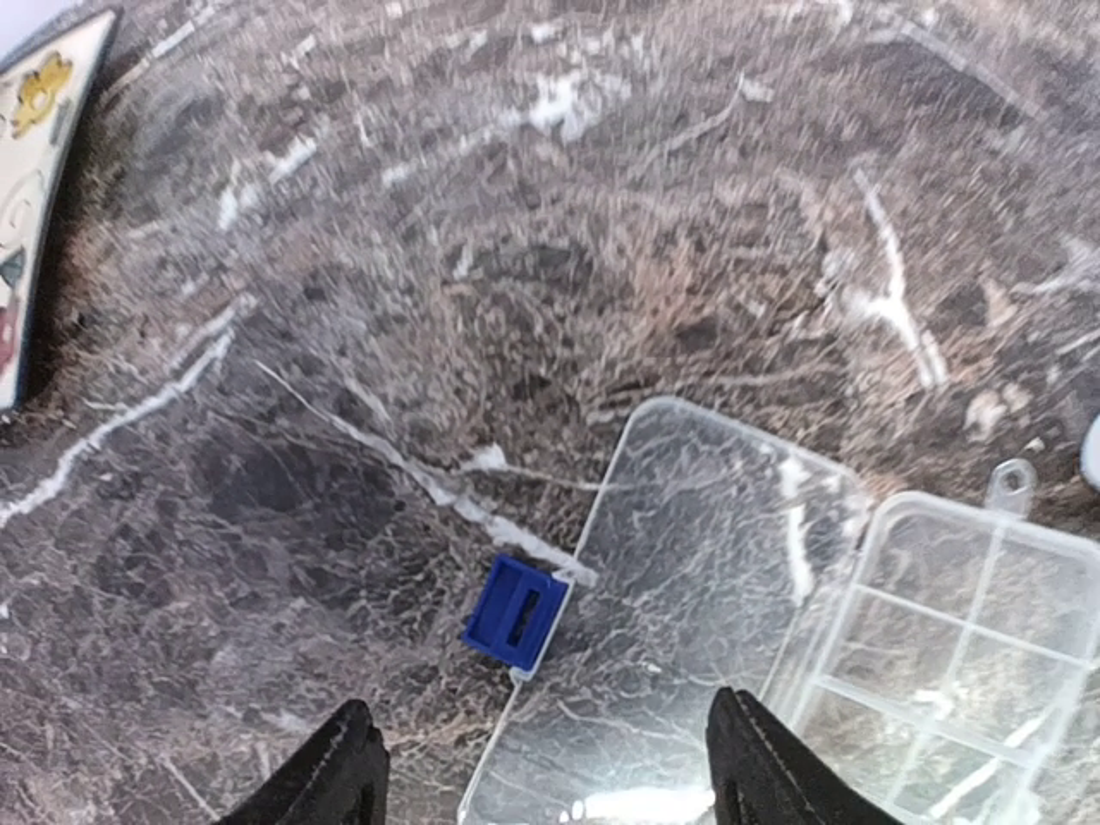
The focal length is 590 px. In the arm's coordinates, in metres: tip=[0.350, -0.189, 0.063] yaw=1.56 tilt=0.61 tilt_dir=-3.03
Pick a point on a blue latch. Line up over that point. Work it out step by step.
Blue latch: pixel (521, 600)
Spot straight below the gripper: (566, 663)
Error right in the image ≈ -0.011 m
Error up in the image ≈ 0.018 m
Image right, in the arm's axes = (cos(yaw), sin(yaw)) = (cos(1.56), sin(1.56)) = (0.011, 1.000)
Image up, in the arm's axes = (-sin(yaw), cos(yaw)) = (-1.000, 0.011)
Move = error right · image right + error up · image up = -0.011 · (0.011, 1.000) + 0.018 · (-1.000, 0.011) = (-0.018, -0.011) m
Goal = tip + move = (0.350, -0.189) + (-0.018, -0.011) = (0.332, -0.200) m
Distance to move = √((-0.018)² + (-0.011)²) = 0.021 m
Lined up to begin with (within 0.02 m)? 0.021 ≥ 0.02, so no
